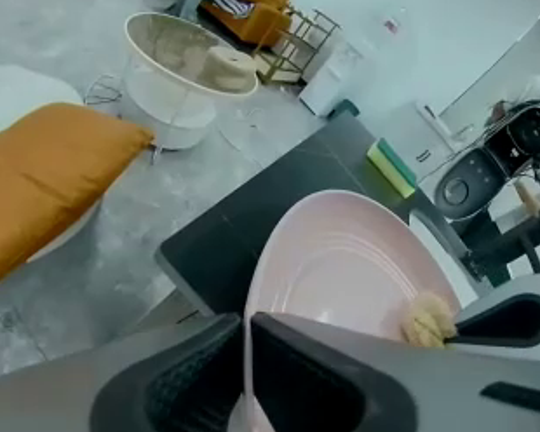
Input: From the camera, how far is the surface at column 91, row 30? Answer in a sentence.
Output: The scene depth at the surface at column 91, row 30 is 46.7 inches.
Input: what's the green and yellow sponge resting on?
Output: It's on the dark countertop.
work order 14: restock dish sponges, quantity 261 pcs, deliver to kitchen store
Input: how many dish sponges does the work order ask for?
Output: 261 pcs
Input: Does the camera see the pink plate seen at column 347, row 260 at a greater distance than the surface at column 51, row 32? Return a boolean.
Output: False
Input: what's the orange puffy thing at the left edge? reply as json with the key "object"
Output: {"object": "cushion"}
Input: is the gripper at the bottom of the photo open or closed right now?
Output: It's nearly closed, with its jaws pinching the rim of the dish.
Input: Does the surface at column 74, row 202 lie farther from the camera than the surface at column 141, row 241? Return a boolean.
Output: False
